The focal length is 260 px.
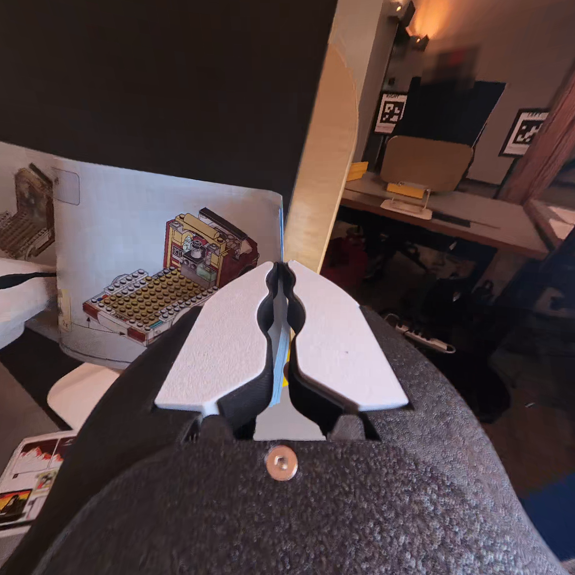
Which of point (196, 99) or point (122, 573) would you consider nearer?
point (122, 573)

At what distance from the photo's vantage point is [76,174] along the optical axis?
14.5cm

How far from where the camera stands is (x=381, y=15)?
10.263 ft

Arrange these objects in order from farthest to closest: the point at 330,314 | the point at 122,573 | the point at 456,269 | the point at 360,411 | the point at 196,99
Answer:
the point at 456,269, the point at 196,99, the point at 330,314, the point at 360,411, the point at 122,573

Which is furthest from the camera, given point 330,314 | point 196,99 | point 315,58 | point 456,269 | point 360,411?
point 456,269

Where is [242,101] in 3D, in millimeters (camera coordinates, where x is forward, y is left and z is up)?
(133, 23, 97)

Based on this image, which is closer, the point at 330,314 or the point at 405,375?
the point at 405,375

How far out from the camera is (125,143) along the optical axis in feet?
0.522

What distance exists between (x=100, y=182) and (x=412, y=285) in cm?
211.2

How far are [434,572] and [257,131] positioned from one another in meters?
0.160

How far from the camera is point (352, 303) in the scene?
3.84 inches

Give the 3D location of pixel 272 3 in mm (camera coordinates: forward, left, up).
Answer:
(118, 7, 133)

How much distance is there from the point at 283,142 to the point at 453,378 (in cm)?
149.5

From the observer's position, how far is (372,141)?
246.8 centimetres

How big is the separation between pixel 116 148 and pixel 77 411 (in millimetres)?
313

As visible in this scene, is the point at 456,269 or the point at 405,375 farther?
the point at 456,269

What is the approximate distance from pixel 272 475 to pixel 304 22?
0.171m

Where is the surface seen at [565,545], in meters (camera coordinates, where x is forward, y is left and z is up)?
(0.194, -0.199, -0.184)

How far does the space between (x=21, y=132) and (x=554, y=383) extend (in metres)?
2.090

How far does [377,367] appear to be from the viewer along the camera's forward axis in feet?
0.242

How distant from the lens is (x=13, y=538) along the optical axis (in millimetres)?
226

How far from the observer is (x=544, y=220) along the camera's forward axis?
1205 mm

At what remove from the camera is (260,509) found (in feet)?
0.147
